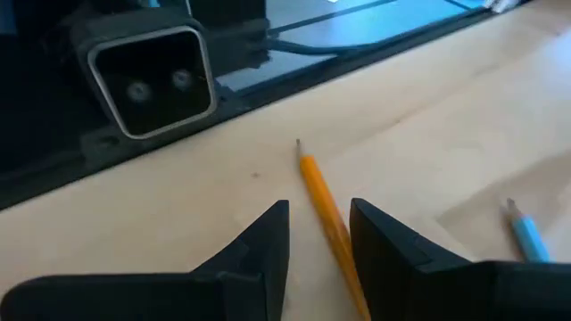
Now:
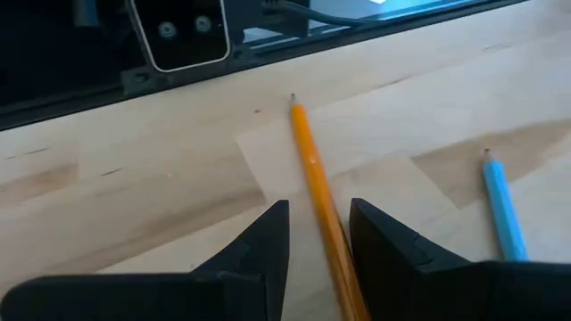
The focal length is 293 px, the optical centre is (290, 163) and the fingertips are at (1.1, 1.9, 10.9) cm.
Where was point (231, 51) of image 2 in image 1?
[215, 101]
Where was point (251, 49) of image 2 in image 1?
[234, 92]
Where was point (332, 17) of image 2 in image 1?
[317, 48]
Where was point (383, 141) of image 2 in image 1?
[402, 199]
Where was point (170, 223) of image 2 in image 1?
out of view
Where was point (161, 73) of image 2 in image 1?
[134, 140]
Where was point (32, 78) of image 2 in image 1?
out of view
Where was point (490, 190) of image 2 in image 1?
[526, 252]
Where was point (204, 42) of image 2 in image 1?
[183, 97]
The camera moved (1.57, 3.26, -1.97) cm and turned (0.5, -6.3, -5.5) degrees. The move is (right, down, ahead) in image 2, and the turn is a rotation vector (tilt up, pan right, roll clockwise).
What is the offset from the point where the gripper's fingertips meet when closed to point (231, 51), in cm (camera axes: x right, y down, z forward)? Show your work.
Same point in image 1: (215, 101)
Lens distortion: small
With the camera's turn undone = (215, 101) rotated by (-0.5, 6.3, 5.5) degrees = (255, 100)
Shift in y = 100 - 51 = 49 px
Pixels from centre = 100 - 163 = -63 px
Depth = (focal length * move down - pixels from centre * move ahead) / shift = (293 * 3.26 - (-63) * (-1.97)) / 49 = (955.18 - 124.11) / 49 = 831.07 / 49 = 17.0 cm
Right of the camera = (x - centre x) * depth / focal length = (231 - 290) * 17.0 / 293 = -3.4 cm
Down from the camera = (y - centre y) * depth / focal length = (51 - 163) * 17.0 / 293 = -6.5 cm
Offset = (right, down, depth) - fingertips = (-3.4, -6.5, 17.0) - (1.1, 1.9, 10.9) = (-4.5, -8.4, 6.1) cm
Between the fingers? no
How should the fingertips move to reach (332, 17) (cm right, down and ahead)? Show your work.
Same point in image 1: (317, 48)
Lens distortion: small
With the camera's turn undone = (317, 48) rotated by (-0.5, 6.3, 5.5) degrees = (361, 54)
Shift in y = 54 - 17 = 37 px
Pixels from centre = 54 - 163 = -109 px
Depth = (focal length * move down - pixels from centre * move ahead) / shift = (293 * 3.26 - (-109) * (-1.97)) / 37 = (955.18 - 214.73) / 37 = 740.45 / 37 = 20.0 cm
Right of the camera = (x - centre x) * depth / focal length = (332 - 290) * 20.0 / 293 = 2.9 cm
Down from the camera = (y - centre y) * depth / focal length = (17 - 163) * 20.0 / 293 = -10.0 cm
Offset = (right, down, depth) - fingertips = (2.9, -10.0, 20.0) - (1.1, 1.9, 10.9) = (1.8, -11.9, 9.1) cm
Between the fingers? no
